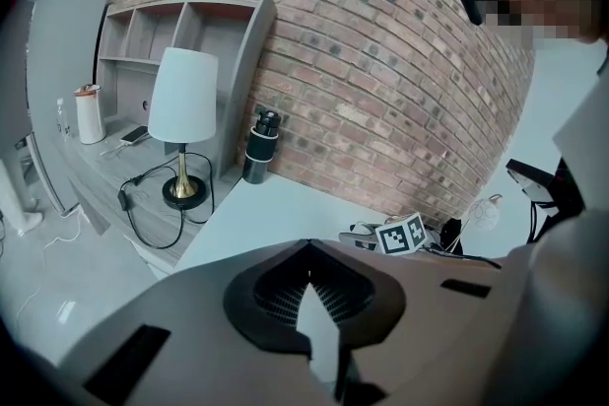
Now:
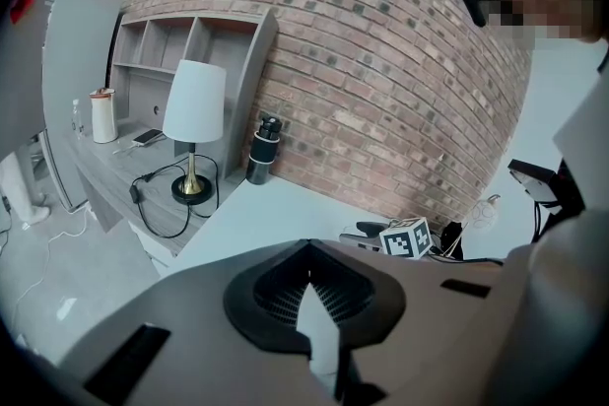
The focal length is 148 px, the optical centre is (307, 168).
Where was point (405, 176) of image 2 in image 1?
[408, 173]
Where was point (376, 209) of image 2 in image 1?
[378, 206]
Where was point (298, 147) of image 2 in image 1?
[298, 143]
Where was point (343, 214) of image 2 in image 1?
[344, 212]
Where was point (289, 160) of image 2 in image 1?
[288, 156]
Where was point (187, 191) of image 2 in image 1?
[179, 195]
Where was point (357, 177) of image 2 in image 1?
[359, 174]
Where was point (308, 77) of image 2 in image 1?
[310, 67]
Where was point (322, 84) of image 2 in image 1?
[325, 75]
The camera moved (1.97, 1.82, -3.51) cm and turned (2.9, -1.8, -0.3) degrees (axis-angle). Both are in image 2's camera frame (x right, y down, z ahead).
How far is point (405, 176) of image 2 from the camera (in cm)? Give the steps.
In image 1: (408, 173)
Lens distortion: too large to triangulate
Estimated depth ≈ 61.3 cm
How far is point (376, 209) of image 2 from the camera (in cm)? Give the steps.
In image 1: (378, 206)
Lens distortion: small
Corrected for the turn = (378, 206) rotated by (-2.9, 1.8, 0.3) degrees = (385, 215)
Parallax in x = 385 − 376 = 9 px, too small to triangulate
Estimated depth ≈ 69.4 cm
